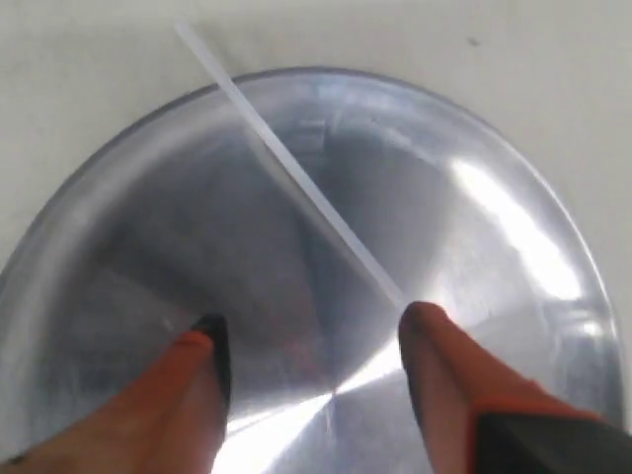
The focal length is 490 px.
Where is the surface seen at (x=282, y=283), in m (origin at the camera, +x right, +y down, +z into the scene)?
(-0.013, 0.027, 0.202)

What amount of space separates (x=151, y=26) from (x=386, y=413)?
19.2 cm

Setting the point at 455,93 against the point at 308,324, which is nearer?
the point at 308,324

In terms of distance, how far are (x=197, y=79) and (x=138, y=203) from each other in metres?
0.061

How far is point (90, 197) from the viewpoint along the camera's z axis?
0.614ft

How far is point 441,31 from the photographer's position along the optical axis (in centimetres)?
24.1

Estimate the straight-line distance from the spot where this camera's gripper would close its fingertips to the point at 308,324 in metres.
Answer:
0.082

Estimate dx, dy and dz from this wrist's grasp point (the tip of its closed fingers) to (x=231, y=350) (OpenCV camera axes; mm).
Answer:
(-34, 19, 74)

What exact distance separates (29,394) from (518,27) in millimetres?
272

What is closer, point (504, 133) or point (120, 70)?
point (120, 70)

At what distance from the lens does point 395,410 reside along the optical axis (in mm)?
206

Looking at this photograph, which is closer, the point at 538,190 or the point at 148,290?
the point at 148,290

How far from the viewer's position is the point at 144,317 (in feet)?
0.617

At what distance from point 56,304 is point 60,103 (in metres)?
0.080

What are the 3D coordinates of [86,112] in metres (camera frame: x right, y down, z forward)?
(-0.092, -0.043, 0.199)

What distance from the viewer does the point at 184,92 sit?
0.684 feet

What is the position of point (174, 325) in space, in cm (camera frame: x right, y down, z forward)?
(-5.5, 4.2, 19.0)

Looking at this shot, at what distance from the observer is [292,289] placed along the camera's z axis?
202 mm

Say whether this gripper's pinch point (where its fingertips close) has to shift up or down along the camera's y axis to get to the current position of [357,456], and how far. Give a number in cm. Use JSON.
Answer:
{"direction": "down", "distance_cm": 6.4}

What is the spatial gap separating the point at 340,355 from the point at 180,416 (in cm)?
13.3

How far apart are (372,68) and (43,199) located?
0.152 meters

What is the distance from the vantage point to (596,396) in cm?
22.4

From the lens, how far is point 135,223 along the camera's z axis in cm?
19.0

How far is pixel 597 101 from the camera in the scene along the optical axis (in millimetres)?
257

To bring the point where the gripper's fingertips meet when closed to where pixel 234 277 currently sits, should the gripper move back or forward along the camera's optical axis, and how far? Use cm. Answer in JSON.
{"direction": "forward", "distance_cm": 7.8}
